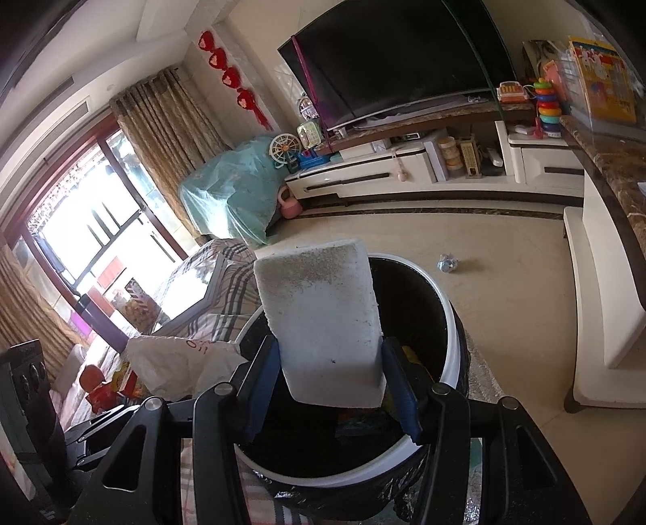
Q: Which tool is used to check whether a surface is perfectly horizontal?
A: A spirit level
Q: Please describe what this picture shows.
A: A black gripper holds a white block above a bin lined with a black bag in a living room with a large television and a bright window.
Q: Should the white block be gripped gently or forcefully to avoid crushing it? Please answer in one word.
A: Gently
Q: Estimate depth: the white foam block at x=323, y=315.
A: 10.2 cm.
Q: Checking: how far is the white foam block at x=323, y=315 from the crumpled foil ball at x=446, y=263?
A: 81.5 cm.
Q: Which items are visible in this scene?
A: A television, a white cabinet, curtains, a lined bin, a white block, a stacking ring toy and hanging red decorations are visible.
